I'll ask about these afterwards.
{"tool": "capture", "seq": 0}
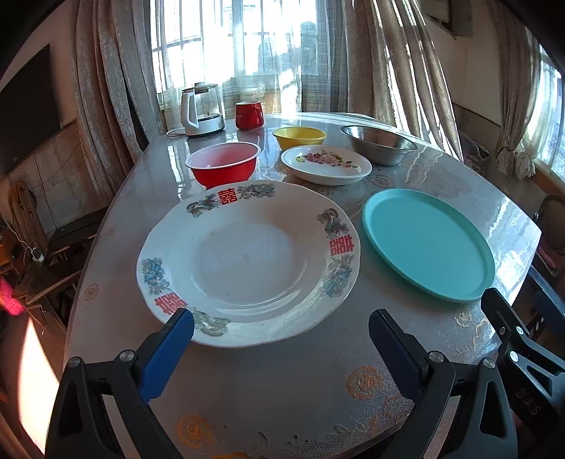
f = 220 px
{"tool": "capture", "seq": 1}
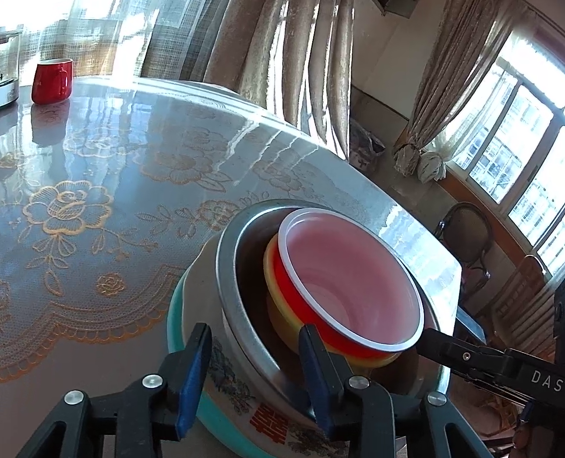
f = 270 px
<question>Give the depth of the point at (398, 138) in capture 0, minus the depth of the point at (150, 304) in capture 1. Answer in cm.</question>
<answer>24.0</answer>
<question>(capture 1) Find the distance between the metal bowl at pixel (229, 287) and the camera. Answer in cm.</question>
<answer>11.7</answer>
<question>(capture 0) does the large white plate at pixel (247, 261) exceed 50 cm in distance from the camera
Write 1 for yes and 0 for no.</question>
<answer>0</answer>
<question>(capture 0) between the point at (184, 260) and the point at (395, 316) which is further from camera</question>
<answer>point at (184, 260)</answer>
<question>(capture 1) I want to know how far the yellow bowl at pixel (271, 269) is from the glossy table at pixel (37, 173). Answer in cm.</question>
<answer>27.2</answer>
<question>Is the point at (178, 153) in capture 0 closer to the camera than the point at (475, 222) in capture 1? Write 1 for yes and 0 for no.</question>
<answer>1</answer>
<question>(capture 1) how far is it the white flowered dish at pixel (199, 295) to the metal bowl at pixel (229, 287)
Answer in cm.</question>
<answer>2.4</answer>
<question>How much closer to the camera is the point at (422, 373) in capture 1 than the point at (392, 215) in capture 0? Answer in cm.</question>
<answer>10.8</answer>
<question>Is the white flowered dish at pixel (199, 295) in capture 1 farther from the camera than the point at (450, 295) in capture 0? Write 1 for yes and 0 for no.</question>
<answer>0</answer>
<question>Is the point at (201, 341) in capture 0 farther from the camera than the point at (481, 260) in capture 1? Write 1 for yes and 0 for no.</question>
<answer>0</answer>
